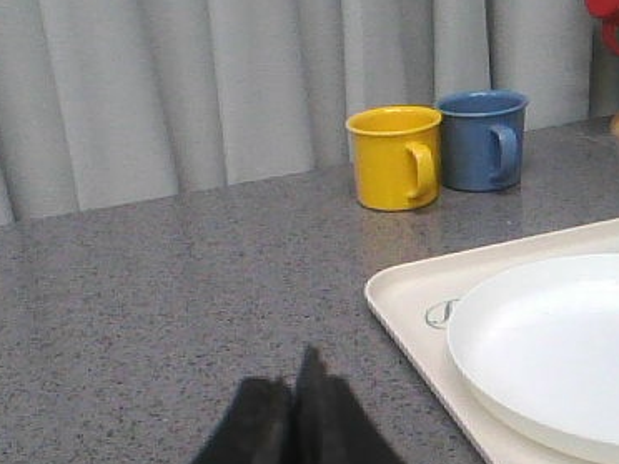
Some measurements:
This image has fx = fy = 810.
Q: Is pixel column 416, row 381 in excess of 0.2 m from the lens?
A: Yes.
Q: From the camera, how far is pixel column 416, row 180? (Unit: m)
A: 0.649 m.
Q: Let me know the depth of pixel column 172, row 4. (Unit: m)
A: 0.706 m.
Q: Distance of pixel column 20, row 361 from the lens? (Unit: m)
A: 0.496 m.
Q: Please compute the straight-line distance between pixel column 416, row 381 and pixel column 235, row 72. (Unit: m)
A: 0.387 m.
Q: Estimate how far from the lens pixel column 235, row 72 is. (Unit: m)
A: 0.728 m.
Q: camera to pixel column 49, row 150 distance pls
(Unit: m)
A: 0.718 m.
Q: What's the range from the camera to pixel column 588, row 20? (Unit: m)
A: 0.808 m.
